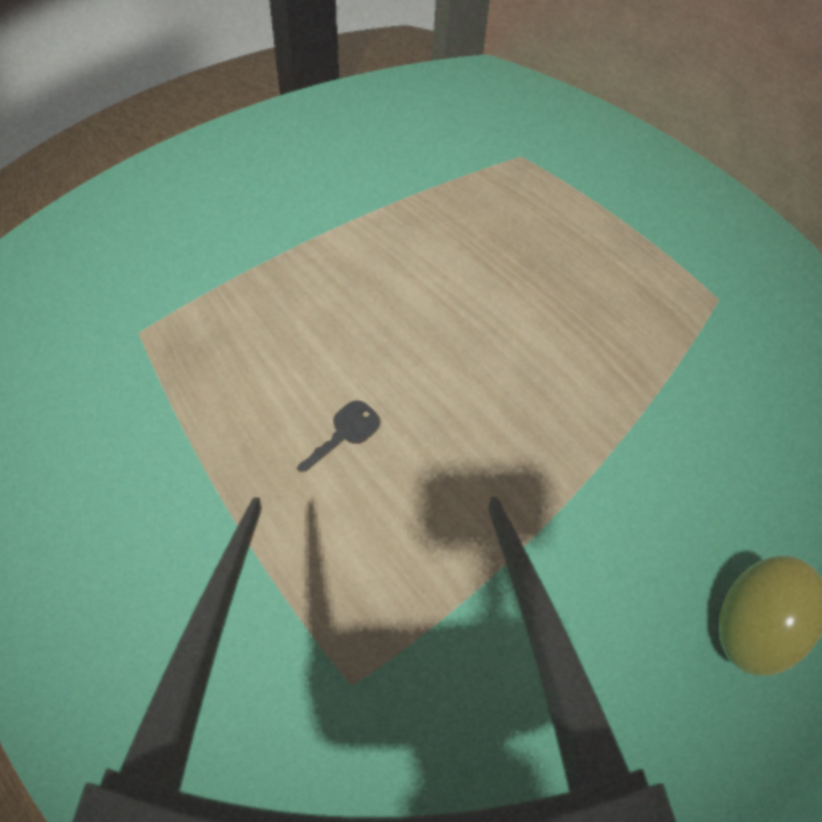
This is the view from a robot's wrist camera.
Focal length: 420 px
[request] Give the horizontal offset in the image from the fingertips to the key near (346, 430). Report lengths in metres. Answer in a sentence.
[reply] The left-right offset of the key near (346, 430) with respect to the end effector is 0.015 m left.
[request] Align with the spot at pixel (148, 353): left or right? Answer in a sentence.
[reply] To reach the spot at pixel (148, 353), the hand has to go left.
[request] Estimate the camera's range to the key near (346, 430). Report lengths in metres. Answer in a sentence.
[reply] The camera sees the key near (346, 430) at a depth of 0.219 m.
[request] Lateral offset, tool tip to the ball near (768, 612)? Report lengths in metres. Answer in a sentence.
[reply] Seen from the wrist camera, the ball near (768, 612) is offset from the fingertips by 0.185 m right.
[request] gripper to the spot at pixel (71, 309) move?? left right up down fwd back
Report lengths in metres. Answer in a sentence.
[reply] Your fingertips get to the spot at pixel (71, 309) if you move the hand 0.246 m left, 0.045 m up and 0.158 m forward.
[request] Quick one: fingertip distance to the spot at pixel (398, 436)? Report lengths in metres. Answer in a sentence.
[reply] The spot at pixel (398, 436) lies roughly 0.075 m from the fingertips.
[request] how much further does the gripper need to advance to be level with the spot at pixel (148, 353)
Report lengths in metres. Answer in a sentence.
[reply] The gripper's remaining advance to be level with the spot at pixel (148, 353) is 0.119 m.
